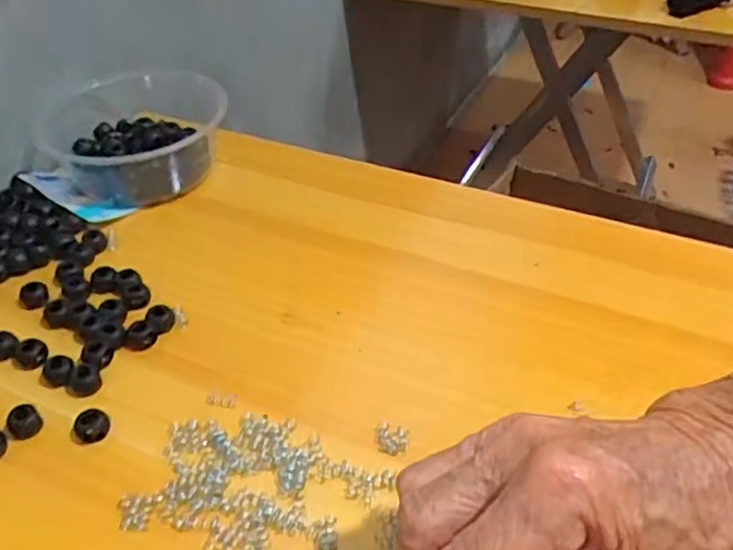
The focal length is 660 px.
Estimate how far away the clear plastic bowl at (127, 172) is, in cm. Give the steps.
Edges: (35, 133), (216, 133)
Real size ~ 14.8 cm
Size in the image = 216 - 35 = 181 px
Depth = focal length * real size / size in the image = 660 * 14.8 / 181 = 54.0 cm
